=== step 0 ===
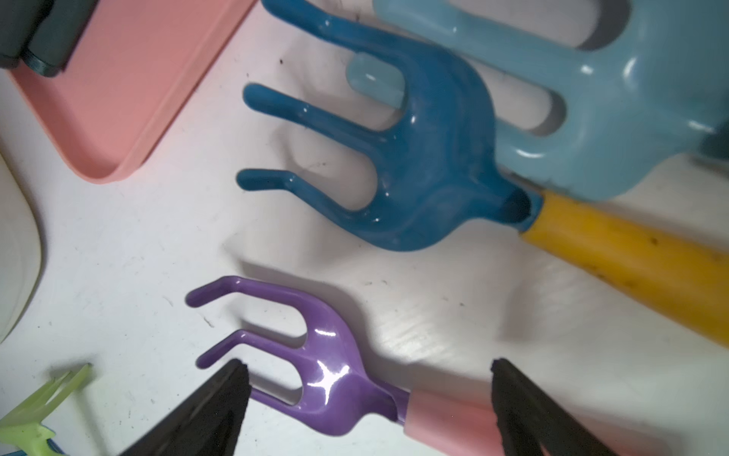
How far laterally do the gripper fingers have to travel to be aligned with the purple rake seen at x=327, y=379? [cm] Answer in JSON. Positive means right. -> {"right_cm": -2.0}
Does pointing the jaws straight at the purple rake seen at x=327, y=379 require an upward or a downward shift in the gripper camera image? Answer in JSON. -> {"estimate": "down"}
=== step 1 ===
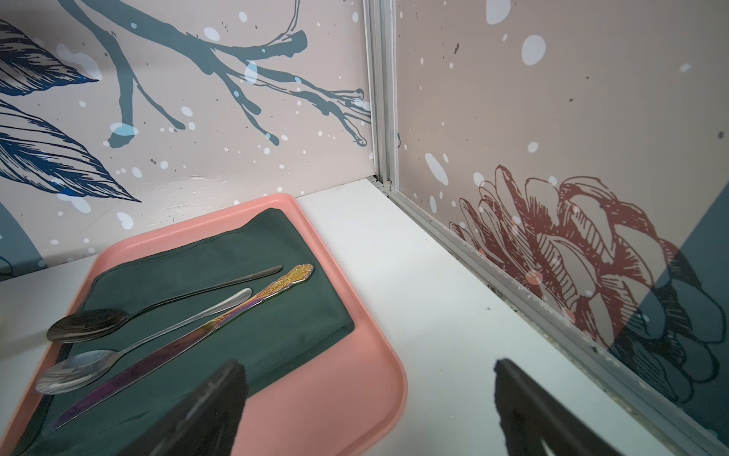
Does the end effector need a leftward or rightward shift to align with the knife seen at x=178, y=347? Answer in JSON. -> {"estimate": "left"}
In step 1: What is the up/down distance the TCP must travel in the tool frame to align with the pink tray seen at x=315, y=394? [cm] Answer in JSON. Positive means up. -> {"up_cm": -11.1}
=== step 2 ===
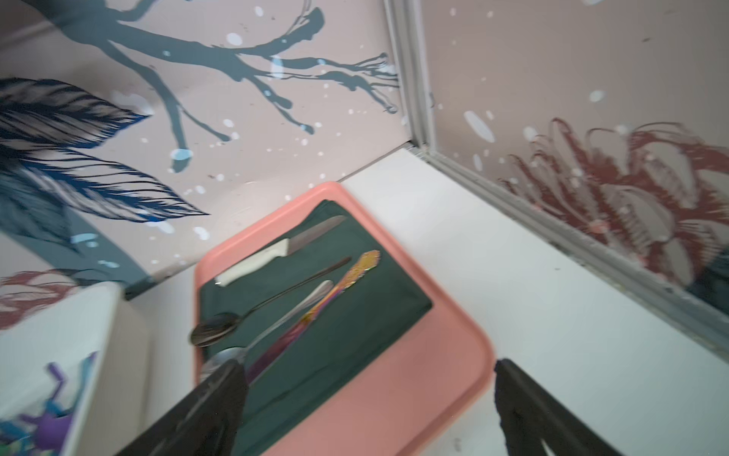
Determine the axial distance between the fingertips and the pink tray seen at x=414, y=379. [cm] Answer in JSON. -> {"estimate_cm": 8.7}
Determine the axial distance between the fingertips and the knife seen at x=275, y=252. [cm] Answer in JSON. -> {"estimate_cm": 26.4}
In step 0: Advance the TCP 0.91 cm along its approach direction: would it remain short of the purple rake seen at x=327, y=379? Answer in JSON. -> {"estimate": true}
